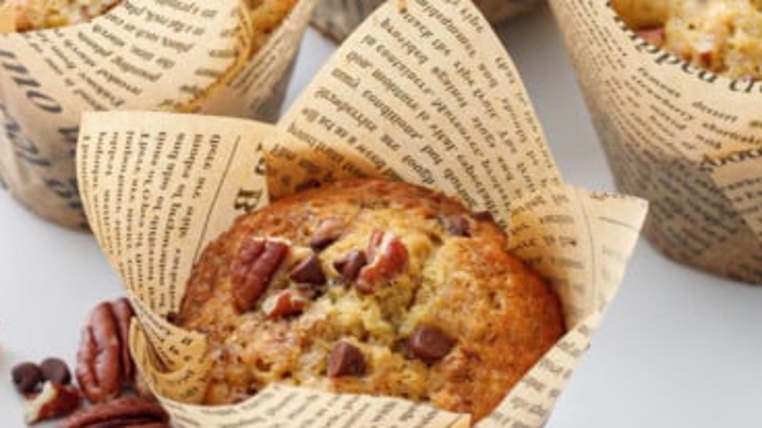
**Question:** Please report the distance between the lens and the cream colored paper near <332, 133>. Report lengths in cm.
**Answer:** 70.4 centimetres.

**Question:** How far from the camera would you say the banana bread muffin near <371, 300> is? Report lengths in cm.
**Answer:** 67.7 centimetres.

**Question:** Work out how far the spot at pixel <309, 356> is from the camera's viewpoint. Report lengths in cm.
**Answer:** 67.1 centimetres.

